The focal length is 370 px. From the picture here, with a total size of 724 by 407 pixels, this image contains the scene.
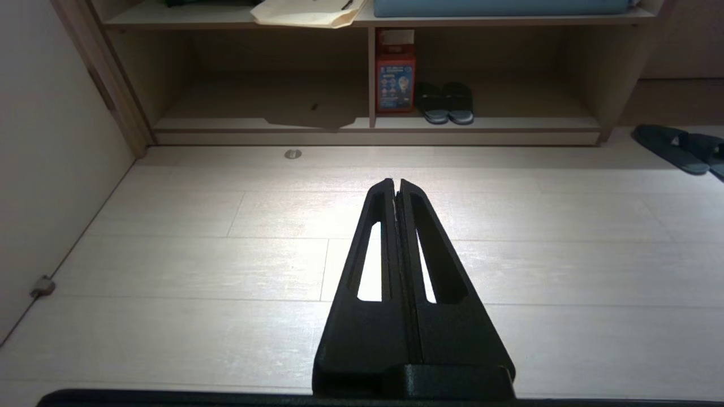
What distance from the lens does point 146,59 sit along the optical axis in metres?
1.282

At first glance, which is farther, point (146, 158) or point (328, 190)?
point (146, 158)

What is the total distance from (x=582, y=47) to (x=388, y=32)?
73.5 cm

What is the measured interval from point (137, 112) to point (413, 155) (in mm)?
965

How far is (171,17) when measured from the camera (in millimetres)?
1113

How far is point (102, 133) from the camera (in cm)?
114.1

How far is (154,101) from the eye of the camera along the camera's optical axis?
1331mm

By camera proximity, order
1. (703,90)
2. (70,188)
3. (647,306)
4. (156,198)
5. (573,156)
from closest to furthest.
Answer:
(647,306)
(70,188)
(156,198)
(573,156)
(703,90)

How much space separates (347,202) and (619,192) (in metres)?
0.832

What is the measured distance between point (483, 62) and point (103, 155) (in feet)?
4.888

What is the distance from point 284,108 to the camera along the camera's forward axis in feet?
4.582

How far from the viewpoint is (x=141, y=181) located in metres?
1.217

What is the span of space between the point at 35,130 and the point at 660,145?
6.188 feet

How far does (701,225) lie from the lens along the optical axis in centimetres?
101.2

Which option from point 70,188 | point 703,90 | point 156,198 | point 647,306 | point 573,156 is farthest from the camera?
point 703,90

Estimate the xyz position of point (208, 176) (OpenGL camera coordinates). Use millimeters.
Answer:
(-517, 103, -1227)

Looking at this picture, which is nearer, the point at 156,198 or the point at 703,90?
the point at 156,198

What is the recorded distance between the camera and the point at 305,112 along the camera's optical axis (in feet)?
4.504

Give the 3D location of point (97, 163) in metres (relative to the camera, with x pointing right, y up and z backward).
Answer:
(-0.820, 0.133, -1.120)

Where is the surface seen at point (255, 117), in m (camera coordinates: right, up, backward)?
(-0.397, 0.329, -1.356)

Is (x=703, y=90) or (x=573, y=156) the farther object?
(x=703, y=90)

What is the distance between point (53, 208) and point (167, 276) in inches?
14.43

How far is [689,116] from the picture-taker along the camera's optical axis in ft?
4.656
